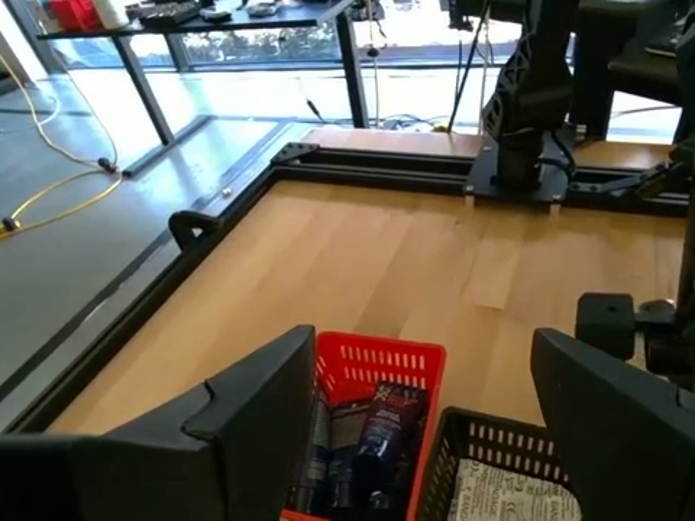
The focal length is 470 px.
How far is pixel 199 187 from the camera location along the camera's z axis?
8.632 ft

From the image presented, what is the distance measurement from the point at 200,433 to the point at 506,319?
1.429 ft

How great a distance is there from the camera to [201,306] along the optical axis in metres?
0.55

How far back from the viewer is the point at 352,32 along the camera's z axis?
6.970 ft

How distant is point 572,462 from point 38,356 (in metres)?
2.14

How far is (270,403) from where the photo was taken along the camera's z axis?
7.6cm

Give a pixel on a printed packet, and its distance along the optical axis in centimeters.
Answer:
(513, 489), 32.9 centimeters

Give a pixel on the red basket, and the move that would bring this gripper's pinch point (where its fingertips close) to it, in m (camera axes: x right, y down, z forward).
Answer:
(374, 420), offset (0.003, 0.101, 0.243)

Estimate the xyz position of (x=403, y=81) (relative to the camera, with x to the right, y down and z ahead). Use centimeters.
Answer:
(37.6, -118.9, 310.6)

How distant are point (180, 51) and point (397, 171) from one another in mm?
3808

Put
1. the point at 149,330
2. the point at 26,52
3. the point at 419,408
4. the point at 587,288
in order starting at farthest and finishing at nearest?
the point at 26,52
the point at 149,330
the point at 587,288
the point at 419,408

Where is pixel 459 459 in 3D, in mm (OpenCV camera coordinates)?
(87, 153, 352)

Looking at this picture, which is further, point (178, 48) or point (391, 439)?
point (178, 48)

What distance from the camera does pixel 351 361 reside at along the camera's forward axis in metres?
0.42

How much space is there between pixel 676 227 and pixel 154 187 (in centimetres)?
267.4

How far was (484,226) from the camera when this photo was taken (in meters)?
0.57

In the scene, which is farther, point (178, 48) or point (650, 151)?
point (178, 48)

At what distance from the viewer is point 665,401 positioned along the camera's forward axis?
66 millimetres

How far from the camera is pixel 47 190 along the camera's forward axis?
2.90 metres
